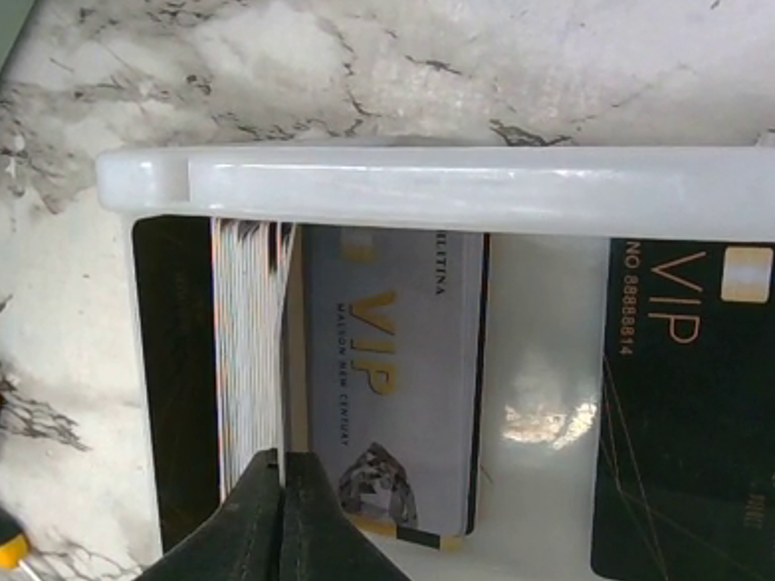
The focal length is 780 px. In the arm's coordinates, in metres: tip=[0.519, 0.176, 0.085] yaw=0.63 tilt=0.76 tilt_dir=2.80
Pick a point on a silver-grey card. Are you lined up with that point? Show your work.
Silver-grey card: at (395, 383)
Where the gripper would land if lowered vertically: (410, 388)
Offset right in the picture ≈ -0.004 m
Offset up in the picture ≈ 0.000 m
Picture right, in the arm's axes = (cos(yaw), sin(yaw)) = (cos(0.63), sin(0.63)) = (0.808, 0.589)
Picture up, in the arm's axes = (-sin(yaw), cos(yaw)) = (-0.589, 0.808)
Move = offset right · picture right + offset up · picture up = -0.004 · (0.808, 0.589) + 0.000 · (-0.589, 0.808) = (-0.003, -0.002) m
Target = tip + move = (0.519, 0.176) + (-0.003, -0.002) = (0.516, 0.174) m
Distance to move = √((-0.003)² + (-0.002)²) = 0.004 m
Lined up (within 0.02 m)? 0.004 < 0.02, so yes
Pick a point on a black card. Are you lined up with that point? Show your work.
Black card: at (754, 433)
Where the gripper would land if lowered vertically: (410, 388)
Offset right in the picture ≈ 0.078 m
Offset up in the picture ≈ 0.000 m
Picture right, in the arm's axes = (cos(yaw), sin(yaw)) = (cos(0.63), sin(0.63)) = (0.808, 0.589)
Picture up, in the arm's axes = (-sin(yaw), cos(yaw)) = (-0.589, 0.808)
Move = offset right · picture right + offset up · picture up = 0.078 · (0.808, 0.589) + 0.000 · (-0.589, 0.808) = (0.063, 0.046) m
Target = tip + move = (0.519, 0.176) + (0.063, 0.046) = (0.582, 0.222) m
Distance to move = √(0.063² + 0.046²) = 0.078 m
Lined up (within 0.02 m)? 0.078 ≥ 0.02, so no
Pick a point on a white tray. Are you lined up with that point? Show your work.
White tray: at (516, 193)
Where the gripper would land if lowered vertically: (410, 388)
Offset right in the picture ≈ 0.045 m
Offset up in the picture ≈ 0.052 m
Picture right, in the arm's axes = (cos(yaw), sin(yaw)) = (cos(0.63), sin(0.63)) = (0.808, 0.589)
Picture up, in the arm's axes = (-sin(yaw), cos(yaw)) = (-0.589, 0.808)
Move = offset right · picture right + offset up · picture up = 0.045 · (0.808, 0.589) + 0.052 · (-0.589, 0.808) = (0.006, 0.069) m
Target = tip + move = (0.519, 0.176) + (0.006, 0.069) = (0.525, 0.245) m
Distance to move = √(0.006² + 0.069²) = 0.069 m
Lined up (within 0.02 m)? 0.069 ≥ 0.02, so no
